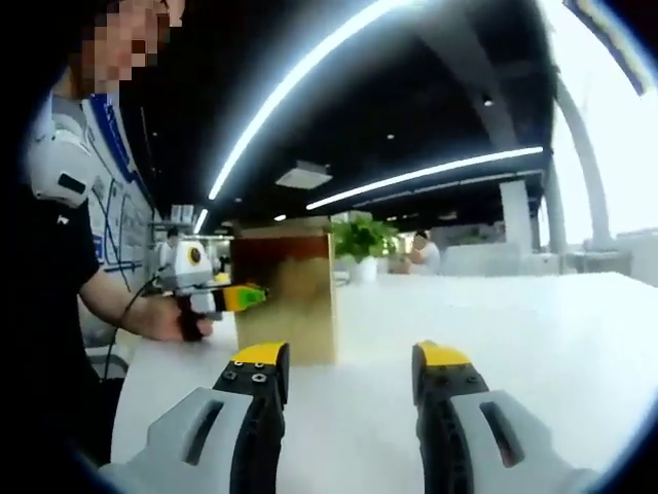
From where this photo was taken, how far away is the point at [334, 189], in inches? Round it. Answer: 200 in
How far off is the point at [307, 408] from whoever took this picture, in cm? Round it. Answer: 15 cm
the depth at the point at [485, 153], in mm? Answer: 3249 mm
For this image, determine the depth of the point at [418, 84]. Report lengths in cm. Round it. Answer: 202 cm
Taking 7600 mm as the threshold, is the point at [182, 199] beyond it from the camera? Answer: No
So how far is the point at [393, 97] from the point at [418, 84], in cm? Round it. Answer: 39 cm
